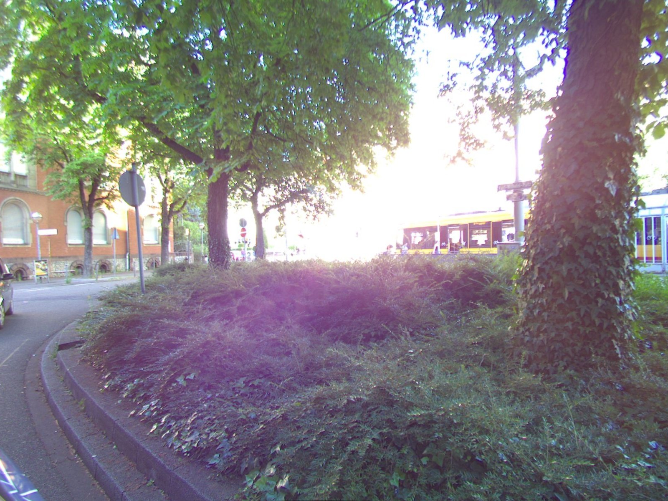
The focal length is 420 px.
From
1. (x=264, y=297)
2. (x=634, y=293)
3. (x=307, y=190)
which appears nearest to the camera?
(x=634, y=293)

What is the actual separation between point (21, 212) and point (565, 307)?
2953 cm

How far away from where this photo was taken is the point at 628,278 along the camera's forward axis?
3.05 m

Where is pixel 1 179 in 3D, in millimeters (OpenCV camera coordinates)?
(-18808, -3901, 23185)

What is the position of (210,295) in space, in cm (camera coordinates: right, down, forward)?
(-157, 56, 527)

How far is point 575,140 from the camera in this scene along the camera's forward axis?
3.16 m

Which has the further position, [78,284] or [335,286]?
[78,284]

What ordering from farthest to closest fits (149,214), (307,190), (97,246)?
(149,214) → (97,246) → (307,190)

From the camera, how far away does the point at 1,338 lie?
752cm

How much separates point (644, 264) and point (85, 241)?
2828 centimetres

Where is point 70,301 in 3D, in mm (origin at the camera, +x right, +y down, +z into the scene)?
(-8914, 1675, 13915)

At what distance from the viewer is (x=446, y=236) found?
93.1 feet

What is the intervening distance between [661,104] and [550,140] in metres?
1.00

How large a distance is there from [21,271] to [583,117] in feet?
95.5

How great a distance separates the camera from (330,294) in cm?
574

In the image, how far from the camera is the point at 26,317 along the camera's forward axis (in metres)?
10.4

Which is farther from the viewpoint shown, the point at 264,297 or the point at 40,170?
the point at 40,170

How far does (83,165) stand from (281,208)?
10587 millimetres

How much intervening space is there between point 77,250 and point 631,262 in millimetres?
31978

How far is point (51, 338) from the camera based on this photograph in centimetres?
762

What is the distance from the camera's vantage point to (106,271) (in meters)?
30.5

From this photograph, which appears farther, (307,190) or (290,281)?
(307,190)

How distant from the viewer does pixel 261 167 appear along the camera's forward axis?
1247 cm
